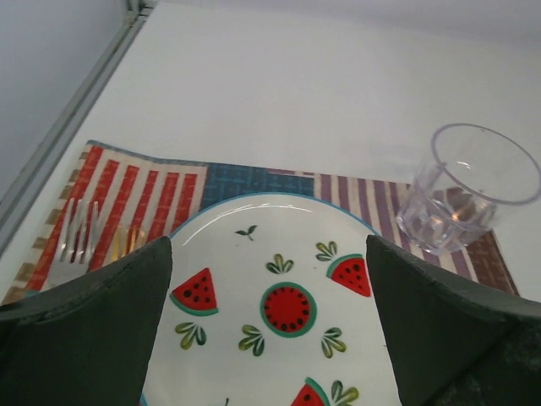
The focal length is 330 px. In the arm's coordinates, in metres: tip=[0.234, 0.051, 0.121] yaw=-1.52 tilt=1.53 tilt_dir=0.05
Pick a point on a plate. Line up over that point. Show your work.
Plate: pixel (269, 321)
Spot straight below the gripper: (254, 321)
Offset right in the picture ≈ 0.010 m
Offset up in the picture ≈ 0.000 m
Picture right, in the arm's axes = (cos(yaw), sin(yaw)) = (cos(-1.52), sin(-1.52)) = (0.051, -0.999)
Picture up, in the arm's axes = (-sin(yaw), cos(yaw)) = (0.999, 0.051)
Move = offset right × picture right + offset up × picture up = 0.010 × (0.051, -0.999) + 0.000 × (0.999, 0.051) = (0.001, -0.010) m
Goal = tip + move = (0.234, 0.051) + (0.001, -0.010) = (0.235, 0.041) m
Distance to move = √(0.001² + (-0.010)²) = 0.010 m
Lined up before moving (within 0.02 m)? 0.010 < 0.02, so yes
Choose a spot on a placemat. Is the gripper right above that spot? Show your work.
Placemat: pixel (149, 194)
Spot straight below the gripper: (254, 321)
Offset right in the picture ≈ -0.099 m
Offset up in the picture ≈ 0.114 m
Picture right, in the arm's axes = (cos(yaw), sin(yaw)) = (cos(-1.52), sin(-1.52)) = (0.051, -0.999)
Picture up, in the arm's axes = (-sin(yaw), cos(yaw)) = (0.999, 0.051)
Move = offset right × picture right + offset up × picture up = -0.099 × (0.051, -0.999) + 0.114 × (0.999, 0.051) = (0.109, 0.105) m
Goal = tip + move = (0.234, 0.051) + (0.109, 0.105) = (0.343, 0.156) m
Distance to move = √(0.109² + 0.105²) = 0.151 m
Lined up (within 0.02 m)? 0.151 ≥ 0.02, so no
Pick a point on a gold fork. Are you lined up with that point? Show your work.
Gold fork: pixel (128, 243)
Spot straight below the gripper: (254, 321)
Offset right in the picture ≈ -0.105 m
Offset up in the picture ≈ 0.062 m
Picture right, in the arm's axes = (cos(yaw), sin(yaw)) = (cos(-1.52), sin(-1.52)) = (0.051, -0.999)
Picture up, in the arm's axes = (-sin(yaw), cos(yaw)) = (0.999, 0.051)
Move = offset right × picture right + offset up × picture up = -0.105 × (0.051, -0.999) + 0.062 × (0.999, 0.051) = (0.057, 0.108) m
Goal = tip + move = (0.234, 0.051) + (0.057, 0.108) = (0.291, 0.159) m
Distance to move = √(0.057² + 0.108²) = 0.122 m
Lined up (within 0.02 m)? 0.122 ≥ 0.02, so no
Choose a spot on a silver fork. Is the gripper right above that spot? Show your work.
Silver fork: pixel (73, 253)
Spot straight below the gripper: (254, 321)
Offset right in the picture ≈ -0.142 m
Offset up in the picture ≈ 0.047 m
Picture right, in the arm's axes = (cos(yaw), sin(yaw)) = (cos(-1.52), sin(-1.52)) = (0.051, -0.999)
Picture up, in the arm's axes = (-sin(yaw), cos(yaw)) = (0.999, 0.051)
Move = offset right × picture right + offset up × picture up = -0.142 × (0.051, -0.999) + 0.047 × (0.999, 0.051) = (0.040, 0.144) m
Goal = tip + move = (0.234, 0.051) + (0.040, 0.144) = (0.274, 0.195) m
Distance to move = √(0.040² + 0.144²) = 0.149 m
Lined up (within 0.02 m)? 0.149 ≥ 0.02, so no
